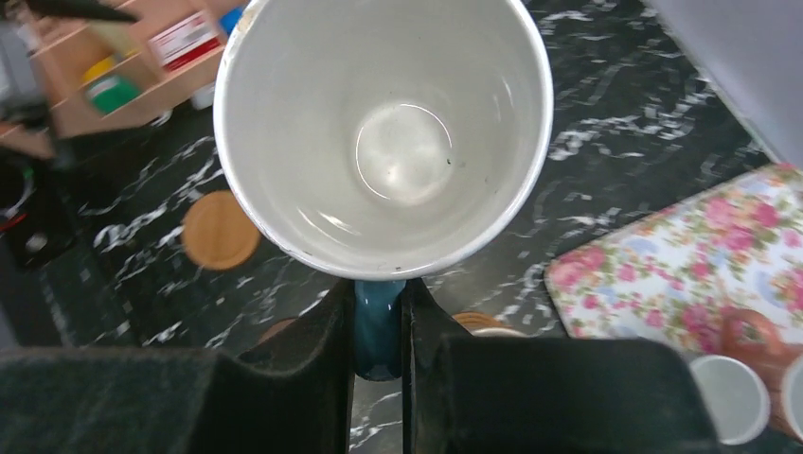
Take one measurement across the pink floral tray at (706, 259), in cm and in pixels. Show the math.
Physical size: about 15.2 cm
Edge pixels: (671, 206), (686, 350)
Size in the image = sqrt((686 - 671)^2 + (350 - 206)^2) = 145 px
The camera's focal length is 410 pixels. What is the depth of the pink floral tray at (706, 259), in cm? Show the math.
Distance = focal length * physical size / size in the image = 410 * 15.2 / 145 = 43.0 cm
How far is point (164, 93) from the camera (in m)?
0.47
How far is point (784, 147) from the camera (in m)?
0.45
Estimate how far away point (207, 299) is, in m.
0.46
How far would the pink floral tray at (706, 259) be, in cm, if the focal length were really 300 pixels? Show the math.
Distance = focal length * physical size / size in the image = 300 * 15.2 / 145 = 31.4 cm
